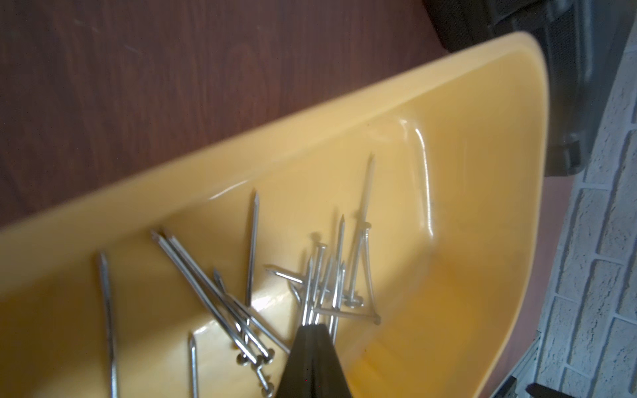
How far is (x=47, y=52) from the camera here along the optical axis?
0.211 feet

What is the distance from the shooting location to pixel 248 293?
0.107 meters

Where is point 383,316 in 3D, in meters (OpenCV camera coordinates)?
(0.053, 0.079, 0.169)

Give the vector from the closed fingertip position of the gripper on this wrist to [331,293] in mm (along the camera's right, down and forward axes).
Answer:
(11, 0, 42)

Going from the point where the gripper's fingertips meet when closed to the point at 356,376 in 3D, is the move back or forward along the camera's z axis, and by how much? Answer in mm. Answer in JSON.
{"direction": "forward", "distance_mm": 50}

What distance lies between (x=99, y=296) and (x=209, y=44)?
0.094 m

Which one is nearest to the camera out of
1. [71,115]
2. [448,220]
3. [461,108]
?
[71,115]

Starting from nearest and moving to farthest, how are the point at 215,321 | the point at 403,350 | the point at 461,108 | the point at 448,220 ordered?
the point at 215,321 < the point at 461,108 < the point at 403,350 < the point at 448,220

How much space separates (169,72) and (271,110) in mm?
39

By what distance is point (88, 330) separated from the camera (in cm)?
7.8

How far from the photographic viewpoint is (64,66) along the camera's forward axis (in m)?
0.067

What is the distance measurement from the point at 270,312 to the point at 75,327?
0.240 ft

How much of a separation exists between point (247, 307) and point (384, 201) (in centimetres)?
10.4

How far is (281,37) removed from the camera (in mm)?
99

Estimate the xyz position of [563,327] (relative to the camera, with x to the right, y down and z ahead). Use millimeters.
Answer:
(616, 279, 545)

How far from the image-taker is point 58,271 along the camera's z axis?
0.071m

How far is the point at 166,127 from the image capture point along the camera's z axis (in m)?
0.082

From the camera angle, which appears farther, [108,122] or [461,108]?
[461,108]

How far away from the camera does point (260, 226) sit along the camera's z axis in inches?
4.18

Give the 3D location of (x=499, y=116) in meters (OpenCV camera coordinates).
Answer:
(0.098, -0.044, 0.117)

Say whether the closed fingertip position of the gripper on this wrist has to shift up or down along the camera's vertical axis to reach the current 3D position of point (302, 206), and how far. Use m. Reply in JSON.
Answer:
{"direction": "up", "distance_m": 0.050}

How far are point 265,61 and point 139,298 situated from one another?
0.337 ft

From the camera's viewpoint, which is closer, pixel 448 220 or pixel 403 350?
pixel 403 350

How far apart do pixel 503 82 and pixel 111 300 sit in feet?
0.592

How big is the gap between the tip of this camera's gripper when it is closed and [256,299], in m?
0.033

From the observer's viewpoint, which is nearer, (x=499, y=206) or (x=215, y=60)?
(x=215, y=60)

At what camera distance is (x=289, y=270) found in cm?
11.9
